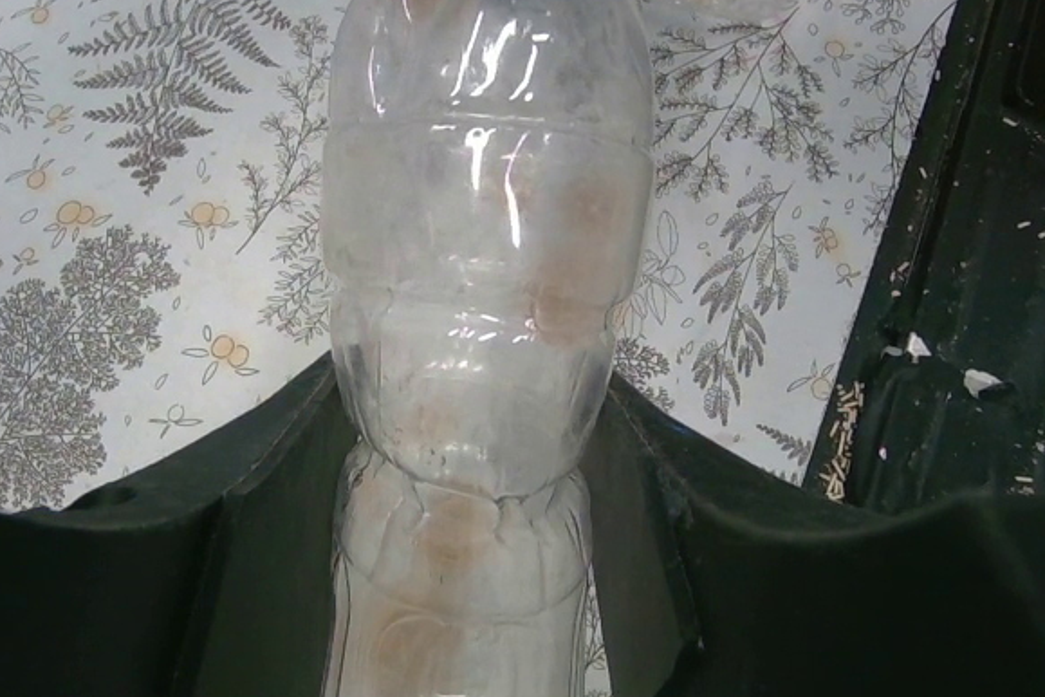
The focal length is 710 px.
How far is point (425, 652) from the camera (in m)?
0.098
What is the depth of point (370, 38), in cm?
10.1
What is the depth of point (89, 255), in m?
0.302
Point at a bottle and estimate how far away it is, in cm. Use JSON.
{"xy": [491, 167], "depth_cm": 9.1}
